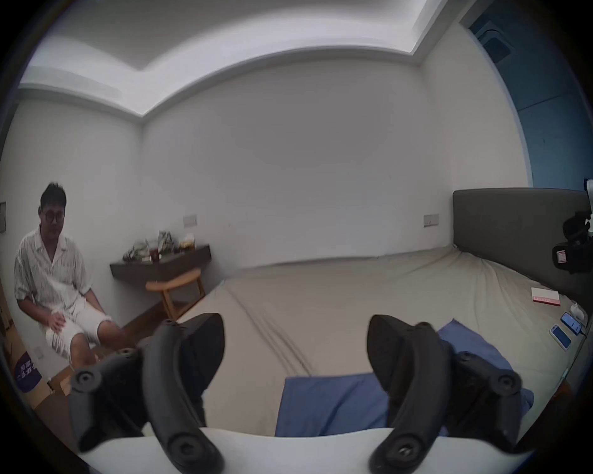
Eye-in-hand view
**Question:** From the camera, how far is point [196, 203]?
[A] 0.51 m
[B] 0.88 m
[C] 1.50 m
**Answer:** C

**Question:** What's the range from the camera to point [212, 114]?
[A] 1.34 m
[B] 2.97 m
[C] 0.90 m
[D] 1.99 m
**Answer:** A

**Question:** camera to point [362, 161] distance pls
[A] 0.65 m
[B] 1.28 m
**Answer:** B

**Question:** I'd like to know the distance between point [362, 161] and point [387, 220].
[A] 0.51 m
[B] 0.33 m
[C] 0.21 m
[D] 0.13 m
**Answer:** A

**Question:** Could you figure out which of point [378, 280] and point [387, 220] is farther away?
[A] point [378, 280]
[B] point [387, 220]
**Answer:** B

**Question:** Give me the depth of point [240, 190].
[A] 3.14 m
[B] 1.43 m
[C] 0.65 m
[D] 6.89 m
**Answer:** B

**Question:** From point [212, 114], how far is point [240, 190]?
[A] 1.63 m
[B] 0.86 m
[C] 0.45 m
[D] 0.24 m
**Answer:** B

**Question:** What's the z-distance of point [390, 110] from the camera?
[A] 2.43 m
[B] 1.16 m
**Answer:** B

